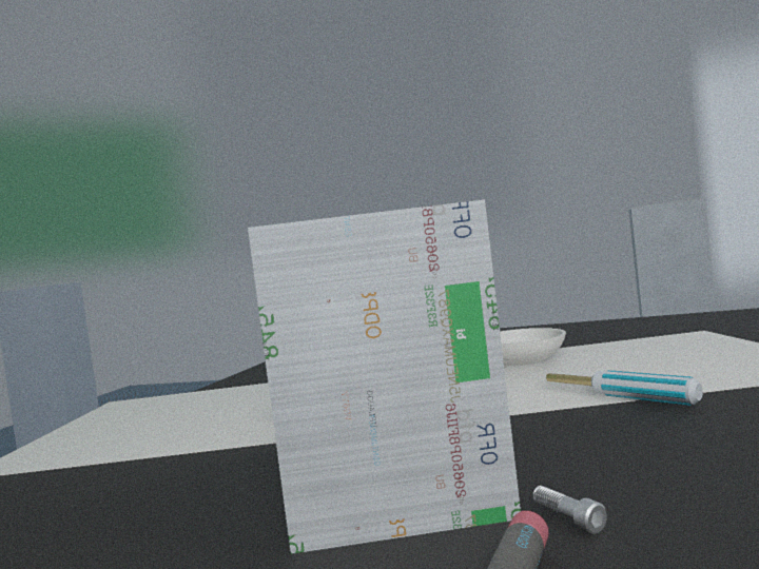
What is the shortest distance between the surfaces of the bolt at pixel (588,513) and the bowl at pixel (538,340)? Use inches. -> 11.2 in.
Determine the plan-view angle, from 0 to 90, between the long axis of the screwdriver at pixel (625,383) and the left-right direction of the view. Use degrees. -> 51°.
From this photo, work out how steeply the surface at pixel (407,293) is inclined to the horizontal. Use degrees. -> 90°.
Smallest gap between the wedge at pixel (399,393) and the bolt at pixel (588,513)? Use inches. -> 0.3 in.
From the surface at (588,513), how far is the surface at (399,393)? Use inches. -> 3.5 in.
